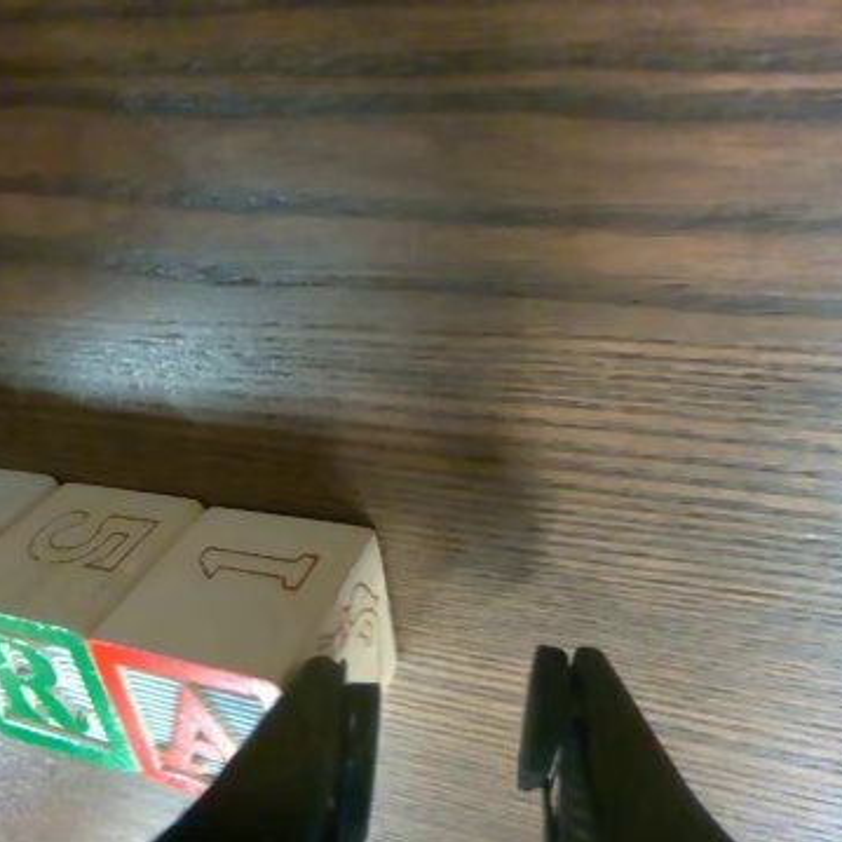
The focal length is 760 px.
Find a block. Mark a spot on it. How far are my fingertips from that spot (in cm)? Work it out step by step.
Where the fingertips would meet: at (399, 699), depth ≈ 9.5 cm
Block: at (19, 608), depth ≈ 10.3 cm
Ahead = object depth − fingertip depth = 10.3 − 9.5 = 0.8 cm
Right of the fingertips ≈ -5.2 cm
Down from the fingertips ≈ -0.9 cm
Total distance = √(ahead² + right² + down²) = √(0.8² + (-5.2)² + (-0.9)²) = 5.3 cm
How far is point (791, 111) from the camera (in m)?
0.071
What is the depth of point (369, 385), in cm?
10.2
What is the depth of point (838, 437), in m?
0.085
